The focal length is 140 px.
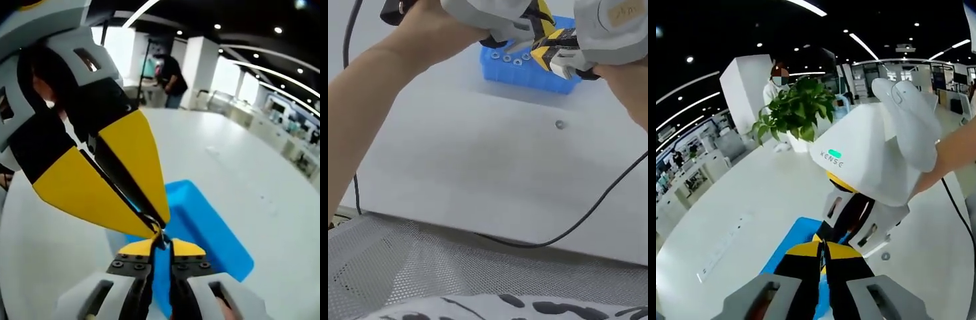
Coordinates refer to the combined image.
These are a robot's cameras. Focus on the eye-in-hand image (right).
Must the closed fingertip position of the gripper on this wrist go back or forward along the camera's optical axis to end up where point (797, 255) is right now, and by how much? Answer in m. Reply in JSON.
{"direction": "back", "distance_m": 0.032}

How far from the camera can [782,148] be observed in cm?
80.1

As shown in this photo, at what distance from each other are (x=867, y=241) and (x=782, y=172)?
1.624ft

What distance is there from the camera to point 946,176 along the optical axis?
0.916ft

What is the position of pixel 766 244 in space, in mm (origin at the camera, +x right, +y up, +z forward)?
(-124, -204, 288)

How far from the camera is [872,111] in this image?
0.313 ft

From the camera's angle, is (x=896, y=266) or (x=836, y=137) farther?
(x=896, y=266)

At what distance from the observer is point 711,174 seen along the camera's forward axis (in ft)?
6.046

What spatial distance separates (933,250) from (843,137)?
10.63 inches

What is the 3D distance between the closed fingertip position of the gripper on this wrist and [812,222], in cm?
15.9

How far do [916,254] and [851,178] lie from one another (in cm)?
23.2

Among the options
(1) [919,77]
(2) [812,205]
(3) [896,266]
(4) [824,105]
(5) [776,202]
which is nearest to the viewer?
(3) [896,266]

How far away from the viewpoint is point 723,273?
220 mm

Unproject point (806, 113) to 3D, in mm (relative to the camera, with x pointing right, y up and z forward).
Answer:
(-39, 182, 537)

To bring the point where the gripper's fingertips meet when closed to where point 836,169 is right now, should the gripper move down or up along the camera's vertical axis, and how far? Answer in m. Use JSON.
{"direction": "up", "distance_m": 0.063}

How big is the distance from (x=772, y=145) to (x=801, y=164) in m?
0.477

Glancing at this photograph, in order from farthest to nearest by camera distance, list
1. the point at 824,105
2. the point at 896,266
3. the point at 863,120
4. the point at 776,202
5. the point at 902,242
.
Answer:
the point at 824,105, the point at 776,202, the point at 902,242, the point at 896,266, the point at 863,120

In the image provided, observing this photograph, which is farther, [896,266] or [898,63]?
[898,63]

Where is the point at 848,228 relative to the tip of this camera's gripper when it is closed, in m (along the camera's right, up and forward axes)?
(0.026, -0.011, 0.039)

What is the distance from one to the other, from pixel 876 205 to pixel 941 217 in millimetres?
238

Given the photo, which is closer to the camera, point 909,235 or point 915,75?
point 909,235

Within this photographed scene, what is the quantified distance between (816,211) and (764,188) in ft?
0.870

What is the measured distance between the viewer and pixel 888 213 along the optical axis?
119 mm

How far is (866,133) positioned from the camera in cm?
9.3

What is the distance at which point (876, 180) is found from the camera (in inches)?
3.36

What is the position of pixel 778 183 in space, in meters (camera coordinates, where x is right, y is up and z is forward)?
(-0.141, -0.086, 0.511)

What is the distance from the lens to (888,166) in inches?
3.35
